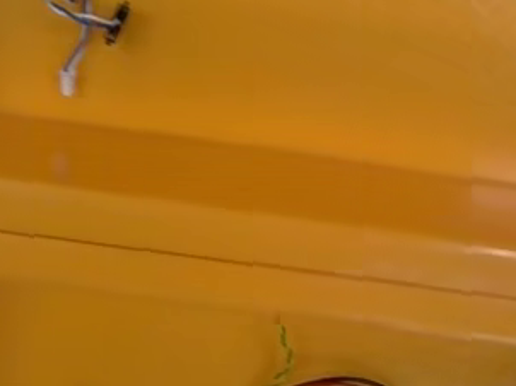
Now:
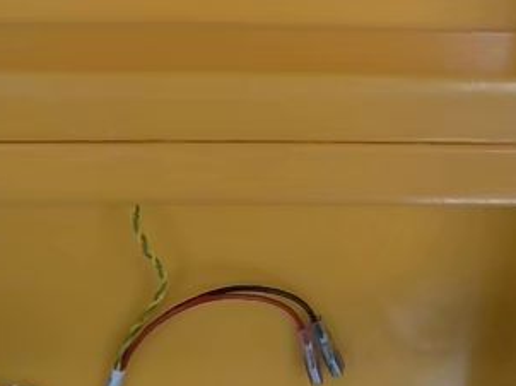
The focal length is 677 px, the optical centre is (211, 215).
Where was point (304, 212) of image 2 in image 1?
[414, 324]
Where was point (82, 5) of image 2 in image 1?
[268, 138]
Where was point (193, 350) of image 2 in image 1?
out of view
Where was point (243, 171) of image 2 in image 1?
[413, 310]
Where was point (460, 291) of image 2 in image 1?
out of view
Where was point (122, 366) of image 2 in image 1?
out of view
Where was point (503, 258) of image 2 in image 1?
out of view
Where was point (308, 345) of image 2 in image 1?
out of view
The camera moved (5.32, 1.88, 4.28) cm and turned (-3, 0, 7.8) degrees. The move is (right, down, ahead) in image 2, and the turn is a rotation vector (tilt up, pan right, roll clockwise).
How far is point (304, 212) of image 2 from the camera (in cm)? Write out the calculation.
In image 1: (414, 324)
Lens distortion: small
With the camera's turn undone = (414, 324) rotated by (3, 0, -7.8) degrees = (423, 260)
Shift in x = 423 - 304 = 119 px
Pixels from centre = 423 - 211 = 212 px
Depth = (focal length * move right - pixels from centre * move ahead) / shift = (677 * 5.32 - 212 * 4.28) / 119 = (3601.64 - 907.36) / 119 = 2694.28 / 119 = 22.6 cm
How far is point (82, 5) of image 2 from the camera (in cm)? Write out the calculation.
In image 1: (268, 138)
Lens distortion: small
With the camera's turn undone = (268, 138) rotated by (3, 0, -7.8) degrees = (255, 95)
Shift in x = 255 - 82 = 173 px
Pixels from centre = 255 - 211 = 44 px
Depth = (focal length * move right - pixels from centre * move ahead) / shift = (677 * 5.32 - 44 * 4.28) / 173 = (3601.64 - 188.32) / 173 = 3413.32 / 173 = 19.7 cm
